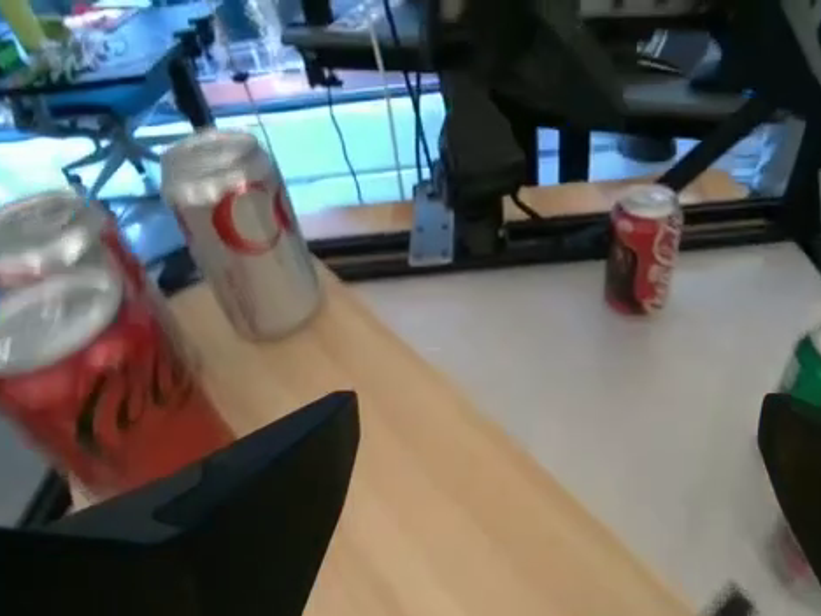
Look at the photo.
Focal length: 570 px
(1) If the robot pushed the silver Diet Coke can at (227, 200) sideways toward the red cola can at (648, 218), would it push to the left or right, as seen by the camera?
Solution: Right.
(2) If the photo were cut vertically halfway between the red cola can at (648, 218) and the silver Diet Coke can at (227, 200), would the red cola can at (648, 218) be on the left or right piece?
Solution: Right.
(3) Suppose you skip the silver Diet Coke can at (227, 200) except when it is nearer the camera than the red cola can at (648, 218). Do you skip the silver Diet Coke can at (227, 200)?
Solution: No.
